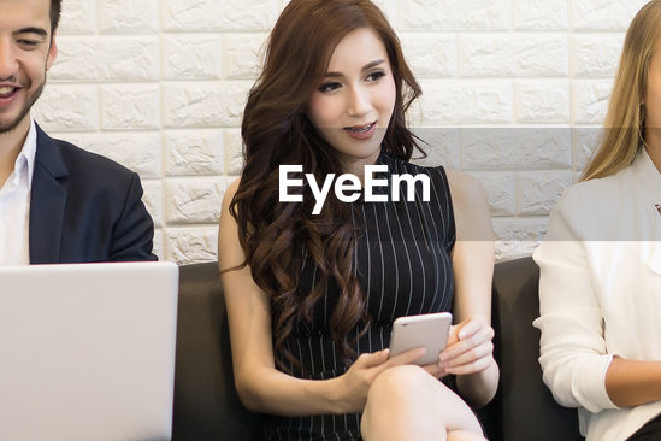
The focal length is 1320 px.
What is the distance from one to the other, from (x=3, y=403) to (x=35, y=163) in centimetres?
62

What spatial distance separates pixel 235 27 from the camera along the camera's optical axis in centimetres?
296

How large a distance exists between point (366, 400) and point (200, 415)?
481 mm

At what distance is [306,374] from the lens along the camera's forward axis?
2.52m

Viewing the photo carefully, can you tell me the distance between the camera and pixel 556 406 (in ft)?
8.74

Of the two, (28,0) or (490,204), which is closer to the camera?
(28,0)

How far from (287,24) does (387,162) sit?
0.35 metres

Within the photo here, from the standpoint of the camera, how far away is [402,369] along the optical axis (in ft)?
7.16

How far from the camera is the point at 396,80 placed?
2.69 m

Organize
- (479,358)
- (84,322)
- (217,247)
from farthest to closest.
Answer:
(217,247) → (479,358) → (84,322)

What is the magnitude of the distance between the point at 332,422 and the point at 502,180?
0.84 meters

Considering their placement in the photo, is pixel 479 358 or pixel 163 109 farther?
pixel 163 109

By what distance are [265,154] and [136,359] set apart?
740 millimetres

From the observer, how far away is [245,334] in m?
2.51

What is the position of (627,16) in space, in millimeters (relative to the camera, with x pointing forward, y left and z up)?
(3032, -695, 478)

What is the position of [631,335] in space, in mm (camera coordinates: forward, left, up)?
(2552, -589, -226)

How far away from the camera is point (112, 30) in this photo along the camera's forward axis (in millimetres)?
2952

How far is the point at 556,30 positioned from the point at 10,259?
52.9 inches

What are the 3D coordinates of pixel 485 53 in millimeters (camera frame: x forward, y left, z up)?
(3022, -358, 385)

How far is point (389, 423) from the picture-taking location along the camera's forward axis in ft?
6.94

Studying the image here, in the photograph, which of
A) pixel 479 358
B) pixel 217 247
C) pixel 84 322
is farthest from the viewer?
pixel 217 247

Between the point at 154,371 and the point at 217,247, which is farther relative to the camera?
the point at 217,247

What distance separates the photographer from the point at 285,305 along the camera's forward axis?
2507mm
